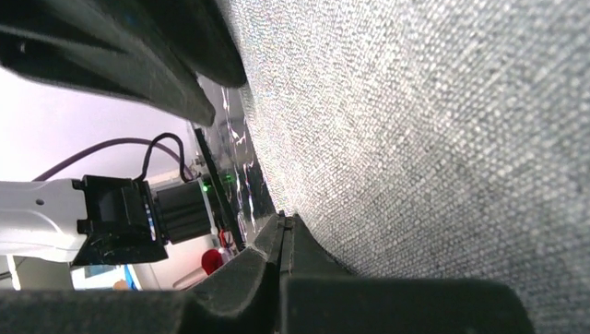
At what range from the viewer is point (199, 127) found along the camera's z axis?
19.51 inches

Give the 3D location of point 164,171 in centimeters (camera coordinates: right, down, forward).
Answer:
(-23.1, 0.8, 71.5)

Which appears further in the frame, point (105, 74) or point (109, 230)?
point (109, 230)

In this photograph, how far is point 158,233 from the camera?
40.8 cm

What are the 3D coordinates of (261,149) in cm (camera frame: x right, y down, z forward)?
(-1.5, -0.7, 17.8)

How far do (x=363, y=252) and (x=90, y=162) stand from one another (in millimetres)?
700

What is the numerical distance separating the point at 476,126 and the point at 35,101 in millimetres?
675

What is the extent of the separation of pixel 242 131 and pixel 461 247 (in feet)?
0.584

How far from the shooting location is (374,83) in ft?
0.248

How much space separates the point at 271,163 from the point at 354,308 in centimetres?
13.5

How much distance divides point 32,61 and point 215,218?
28.9 centimetres

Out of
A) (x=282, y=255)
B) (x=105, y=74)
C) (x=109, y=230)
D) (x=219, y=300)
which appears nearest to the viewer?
(x=219, y=300)

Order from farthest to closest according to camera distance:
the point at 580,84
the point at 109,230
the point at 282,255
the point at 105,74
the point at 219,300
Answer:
1. the point at 109,230
2. the point at 105,74
3. the point at 282,255
4. the point at 219,300
5. the point at 580,84

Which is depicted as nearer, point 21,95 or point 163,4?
point 163,4

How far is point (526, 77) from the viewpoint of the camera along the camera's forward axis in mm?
44

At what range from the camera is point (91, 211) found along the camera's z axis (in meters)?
0.370

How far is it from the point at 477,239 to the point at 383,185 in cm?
2.5

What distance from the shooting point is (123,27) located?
13.3 cm

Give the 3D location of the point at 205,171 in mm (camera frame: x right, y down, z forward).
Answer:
(-106, 5, 476)

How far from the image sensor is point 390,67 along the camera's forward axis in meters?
0.070

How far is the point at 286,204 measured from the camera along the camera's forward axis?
0.159 meters

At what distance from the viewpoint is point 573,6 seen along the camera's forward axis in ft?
0.123

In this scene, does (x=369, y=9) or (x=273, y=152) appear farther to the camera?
(x=273, y=152)
